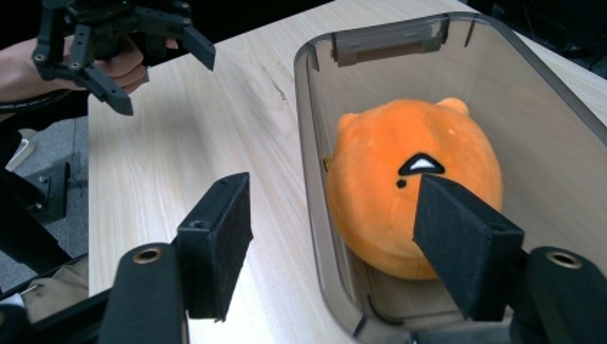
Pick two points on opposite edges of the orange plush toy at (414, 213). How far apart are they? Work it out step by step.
Real span ≈ 12.4 cm
Opposite edges: (411, 100), (416, 278)
Span in pixels = √((416 - 411)² + (278 - 100)²) = 178 px
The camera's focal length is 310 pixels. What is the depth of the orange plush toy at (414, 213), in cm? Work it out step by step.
Depth = focal length × real span / span in pixels = 310 × 12.4 / 178 = 21.6 cm
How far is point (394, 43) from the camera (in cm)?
26.6
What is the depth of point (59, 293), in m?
0.38
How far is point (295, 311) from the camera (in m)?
0.26
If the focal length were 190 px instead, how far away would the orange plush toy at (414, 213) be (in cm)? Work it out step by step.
Depth = focal length × real span / span in pixels = 190 × 12.4 / 178 = 13.2 cm
